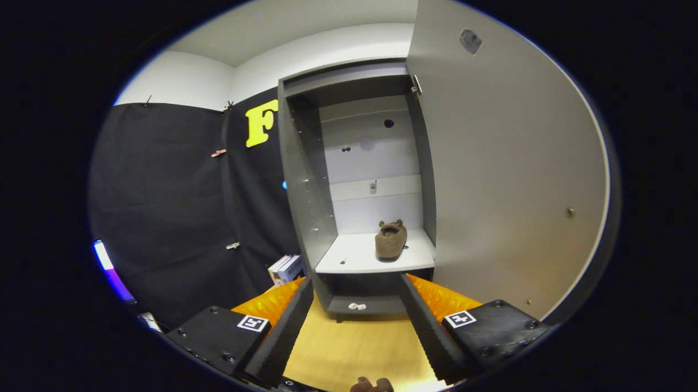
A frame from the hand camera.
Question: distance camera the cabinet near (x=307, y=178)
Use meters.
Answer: Close to 0.508 meters.

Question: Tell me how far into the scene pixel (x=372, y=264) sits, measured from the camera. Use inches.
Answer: I'd estimate 17.9 inches.

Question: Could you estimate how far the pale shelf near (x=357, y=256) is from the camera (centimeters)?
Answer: It's 51.6 centimeters away.

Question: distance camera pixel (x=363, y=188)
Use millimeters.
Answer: Depth: 692 millimeters.

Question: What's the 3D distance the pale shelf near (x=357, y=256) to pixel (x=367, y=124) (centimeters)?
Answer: I get 52.8 centimeters.

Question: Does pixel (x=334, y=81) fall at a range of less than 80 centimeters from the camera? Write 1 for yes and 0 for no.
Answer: 1

